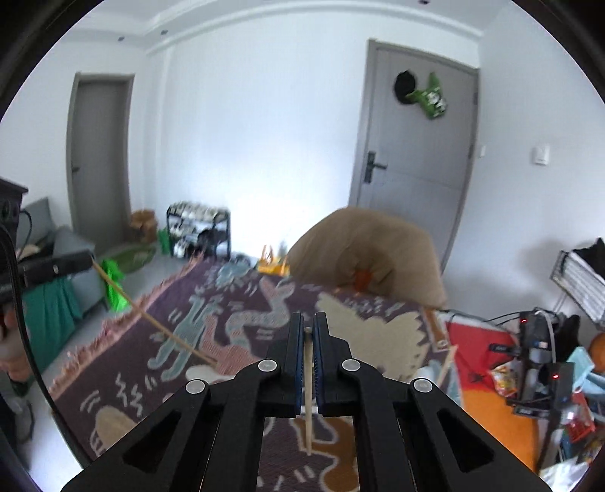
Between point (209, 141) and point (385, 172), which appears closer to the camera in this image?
point (385, 172)

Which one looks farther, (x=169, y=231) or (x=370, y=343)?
(x=169, y=231)

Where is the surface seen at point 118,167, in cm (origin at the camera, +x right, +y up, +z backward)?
(-204.5, 101.6, -175.9)

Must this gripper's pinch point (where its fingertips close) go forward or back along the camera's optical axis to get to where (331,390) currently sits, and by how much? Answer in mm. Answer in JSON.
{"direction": "back", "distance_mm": 59}

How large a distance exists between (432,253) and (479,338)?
0.298m

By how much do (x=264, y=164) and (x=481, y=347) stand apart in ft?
5.872

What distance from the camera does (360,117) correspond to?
54.28 inches

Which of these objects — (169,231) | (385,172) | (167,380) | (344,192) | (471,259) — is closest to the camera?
(167,380)

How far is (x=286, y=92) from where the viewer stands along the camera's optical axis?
141.9 centimetres

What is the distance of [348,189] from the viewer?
5.383ft

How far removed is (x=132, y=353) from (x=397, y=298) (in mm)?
697

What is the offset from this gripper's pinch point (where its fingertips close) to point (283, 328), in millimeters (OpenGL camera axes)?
(-48, -100, -327)

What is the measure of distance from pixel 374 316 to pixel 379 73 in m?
1.635

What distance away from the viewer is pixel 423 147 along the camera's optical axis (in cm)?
135.0

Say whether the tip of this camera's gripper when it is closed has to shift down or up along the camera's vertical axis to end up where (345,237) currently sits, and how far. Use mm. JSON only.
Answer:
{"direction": "up", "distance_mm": 115}

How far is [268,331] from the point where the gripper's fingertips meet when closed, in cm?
33.9

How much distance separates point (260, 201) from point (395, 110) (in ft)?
4.189

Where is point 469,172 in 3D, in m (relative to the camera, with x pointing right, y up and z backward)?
(1.184, 0.643, -1.297)

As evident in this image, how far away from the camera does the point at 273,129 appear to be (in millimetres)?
1573

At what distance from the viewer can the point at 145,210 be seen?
224.4cm

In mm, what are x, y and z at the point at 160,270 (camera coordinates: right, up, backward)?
(-1345, -86, -1855)

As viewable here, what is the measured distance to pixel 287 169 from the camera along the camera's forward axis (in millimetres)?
1692

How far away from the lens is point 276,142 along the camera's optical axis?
161.9 cm

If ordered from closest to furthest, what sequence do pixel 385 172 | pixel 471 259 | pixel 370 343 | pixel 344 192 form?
pixel 370 343, pixel 471 259, pixel 385 172, pixel 344 192

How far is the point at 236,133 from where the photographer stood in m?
1.649

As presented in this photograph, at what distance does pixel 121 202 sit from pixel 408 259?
281.6cm

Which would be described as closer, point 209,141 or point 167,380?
point 167,380
